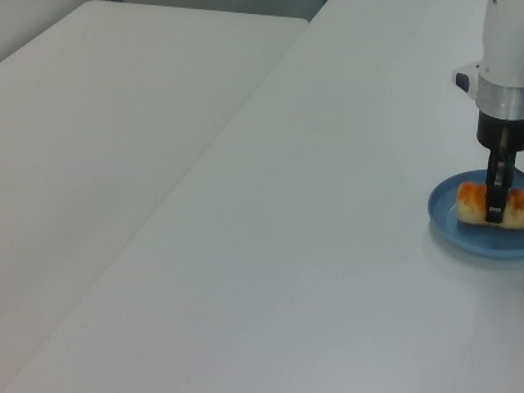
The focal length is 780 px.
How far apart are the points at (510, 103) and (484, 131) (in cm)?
6.4
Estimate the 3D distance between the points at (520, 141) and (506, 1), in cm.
19.2
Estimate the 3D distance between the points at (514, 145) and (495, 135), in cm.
2.8
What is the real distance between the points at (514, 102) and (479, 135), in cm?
8.2
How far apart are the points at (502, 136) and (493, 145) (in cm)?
1.9
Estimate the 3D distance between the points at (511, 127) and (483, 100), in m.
0.050
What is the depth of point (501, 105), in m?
0.972
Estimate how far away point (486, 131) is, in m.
1.016
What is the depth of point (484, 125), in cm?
101.3
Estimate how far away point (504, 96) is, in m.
0.963
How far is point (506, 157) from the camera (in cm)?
101.9
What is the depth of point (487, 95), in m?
0.979
